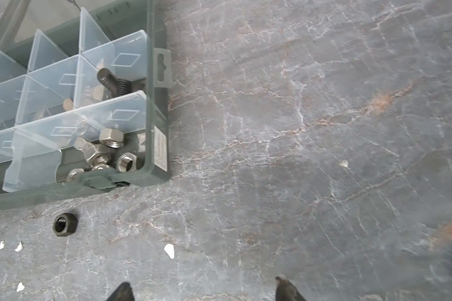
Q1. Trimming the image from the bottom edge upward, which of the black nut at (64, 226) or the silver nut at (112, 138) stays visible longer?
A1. The silver nut

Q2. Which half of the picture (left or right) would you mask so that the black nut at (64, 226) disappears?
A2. Left

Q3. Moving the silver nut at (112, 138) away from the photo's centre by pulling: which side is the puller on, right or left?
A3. Left

